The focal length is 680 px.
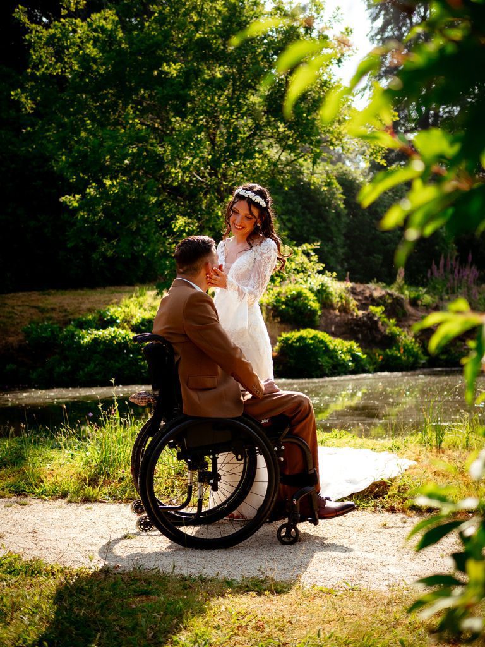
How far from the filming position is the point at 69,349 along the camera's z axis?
12.5m

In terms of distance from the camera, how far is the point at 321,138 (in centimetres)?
1301

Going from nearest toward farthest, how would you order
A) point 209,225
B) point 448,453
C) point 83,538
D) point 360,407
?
point 83,538 < point 448,453 < point 360,407 < point 209,225

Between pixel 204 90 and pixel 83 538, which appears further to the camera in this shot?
pixel 204 90

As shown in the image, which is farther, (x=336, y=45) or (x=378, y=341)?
(x=378, y=341)

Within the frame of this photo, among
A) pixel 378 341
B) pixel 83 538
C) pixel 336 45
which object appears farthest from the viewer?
pixel 378 341

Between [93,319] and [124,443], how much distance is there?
8.21 meters

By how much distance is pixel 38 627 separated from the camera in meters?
2.73

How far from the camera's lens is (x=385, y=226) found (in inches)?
44.3

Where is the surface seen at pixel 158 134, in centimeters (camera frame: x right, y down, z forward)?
(-153, -345, 1246)

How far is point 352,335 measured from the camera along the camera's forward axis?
49.4 ft

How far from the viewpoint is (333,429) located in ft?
25.9

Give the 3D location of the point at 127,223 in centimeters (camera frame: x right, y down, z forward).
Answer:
(-207, -178, 1226)

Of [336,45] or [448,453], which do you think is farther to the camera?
[448,453]

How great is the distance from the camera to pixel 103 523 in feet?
14.2

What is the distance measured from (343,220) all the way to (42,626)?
818 inches

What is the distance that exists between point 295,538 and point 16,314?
11.8 meters

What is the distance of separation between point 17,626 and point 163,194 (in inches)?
400

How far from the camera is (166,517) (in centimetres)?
391

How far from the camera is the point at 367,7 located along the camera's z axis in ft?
4.87

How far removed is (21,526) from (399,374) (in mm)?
10388

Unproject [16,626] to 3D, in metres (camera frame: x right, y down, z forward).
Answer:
(-0.91, 1.21, 2.74)

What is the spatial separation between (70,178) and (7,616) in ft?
33.5
